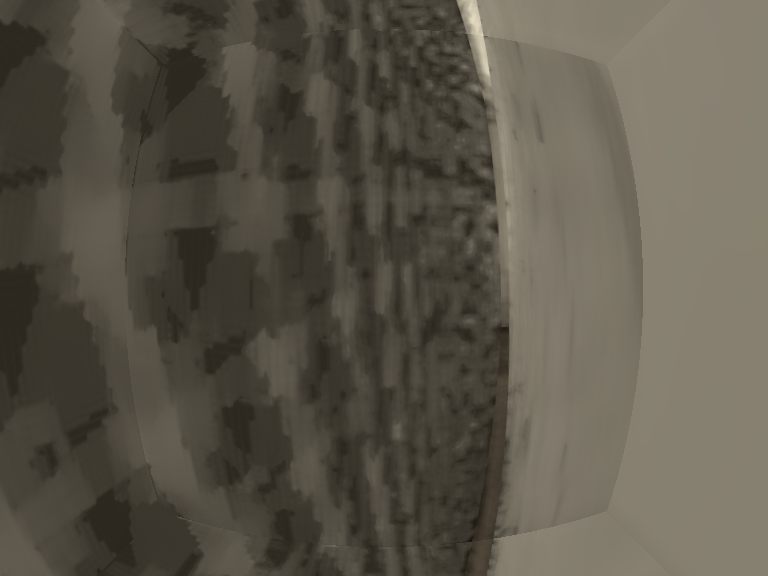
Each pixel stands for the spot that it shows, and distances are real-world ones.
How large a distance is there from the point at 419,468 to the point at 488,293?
0.978 metres

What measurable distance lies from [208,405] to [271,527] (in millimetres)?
52

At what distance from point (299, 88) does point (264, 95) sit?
23mm

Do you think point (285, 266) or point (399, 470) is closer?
point (285, 266)

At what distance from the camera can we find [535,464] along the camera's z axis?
9.14 inches

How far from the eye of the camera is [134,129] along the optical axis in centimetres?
5.0

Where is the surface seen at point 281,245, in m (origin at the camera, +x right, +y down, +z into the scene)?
(-0.033, -0.014, 0.101)

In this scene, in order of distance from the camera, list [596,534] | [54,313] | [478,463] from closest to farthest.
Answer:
1. [54,313]
2. [596,534]
3. [478,463]

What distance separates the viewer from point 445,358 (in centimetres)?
35.6

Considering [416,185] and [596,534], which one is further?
[416,185]

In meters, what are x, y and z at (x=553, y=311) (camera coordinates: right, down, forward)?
(0.115, 0.016, 0.204)

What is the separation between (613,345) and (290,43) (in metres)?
0.151

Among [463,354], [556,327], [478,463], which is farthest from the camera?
[478,463]

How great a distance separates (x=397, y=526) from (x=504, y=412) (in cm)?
233.3

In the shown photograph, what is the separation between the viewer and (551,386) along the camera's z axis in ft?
0.648

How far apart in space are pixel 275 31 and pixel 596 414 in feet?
0.568

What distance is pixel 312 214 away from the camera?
0.118 meters

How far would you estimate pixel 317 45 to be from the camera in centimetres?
11.5

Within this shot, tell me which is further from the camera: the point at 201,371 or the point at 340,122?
the point at 340,122

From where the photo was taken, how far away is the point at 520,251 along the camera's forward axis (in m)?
0.664

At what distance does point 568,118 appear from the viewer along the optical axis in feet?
0.365

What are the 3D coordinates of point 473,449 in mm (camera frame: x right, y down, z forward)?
(229, 413, 753)

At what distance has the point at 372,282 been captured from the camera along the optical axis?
0.555 feet
